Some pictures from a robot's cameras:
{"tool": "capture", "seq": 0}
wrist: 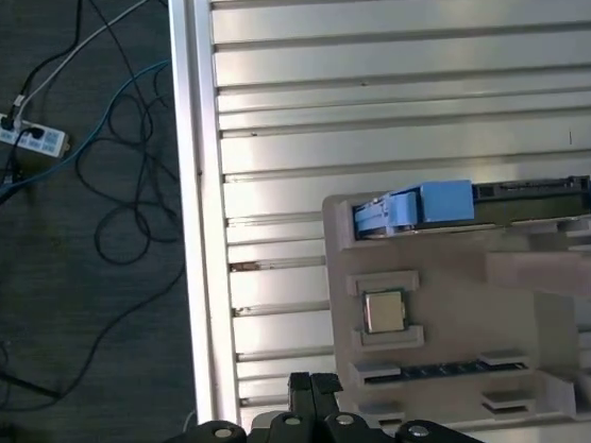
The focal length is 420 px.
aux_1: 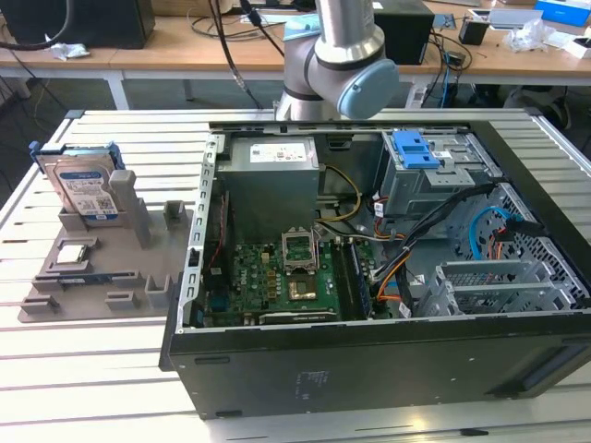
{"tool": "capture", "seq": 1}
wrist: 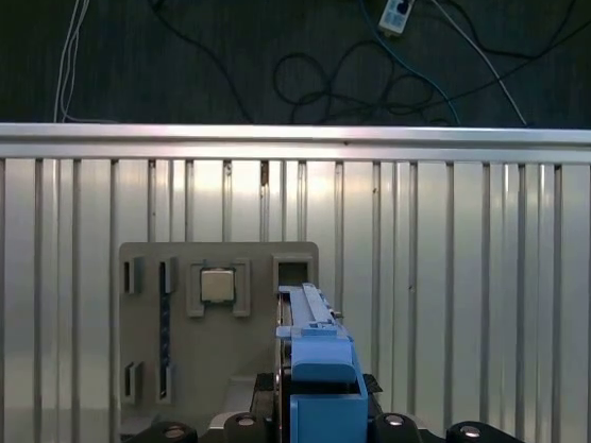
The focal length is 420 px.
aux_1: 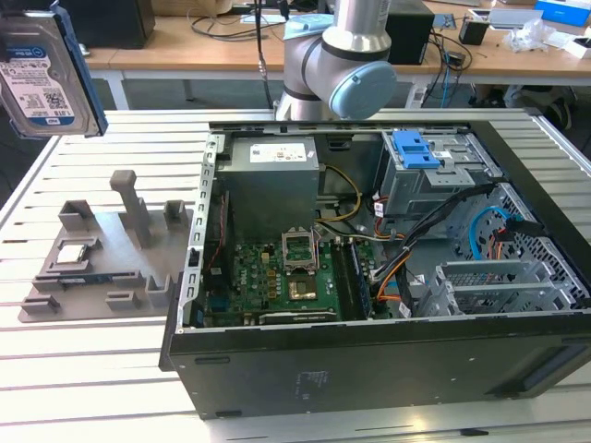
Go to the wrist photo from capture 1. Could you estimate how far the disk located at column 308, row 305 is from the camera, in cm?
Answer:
In camera coordinates, the disk located at column 308, row 305 has a depth of 18.6 cm.
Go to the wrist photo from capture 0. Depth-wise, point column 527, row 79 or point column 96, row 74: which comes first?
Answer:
In the comparison between point column 527, row 79 and point column 96, row 74, the closer to the camera is point column 527, row 79.
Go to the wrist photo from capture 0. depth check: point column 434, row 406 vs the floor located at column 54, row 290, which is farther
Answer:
Out of point column 434, row 406 and the floor located at column 54, row 290, the one further from the camera is the floor located at column 54, row 290.
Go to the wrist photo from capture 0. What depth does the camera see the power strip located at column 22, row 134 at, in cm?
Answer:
From where the picture was taken, the power strip located at column 22, row 134 is about 117.5 cm away.
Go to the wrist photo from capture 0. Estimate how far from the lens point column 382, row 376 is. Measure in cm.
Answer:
The distance from the camera to point column 382, row 376 is 34.8 cm.
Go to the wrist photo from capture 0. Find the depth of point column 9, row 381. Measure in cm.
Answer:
The estimated depth of point column 9, row 381 from the camera is 108.6 cm.
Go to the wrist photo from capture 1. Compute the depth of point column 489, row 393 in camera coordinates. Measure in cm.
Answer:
The z-distance from the camera to point column 489, row 393 is 45.4 cm.
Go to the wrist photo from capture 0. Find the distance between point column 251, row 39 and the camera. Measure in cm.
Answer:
The estimated depth of point column 251, row 39 from the camera is 38.7 cm.
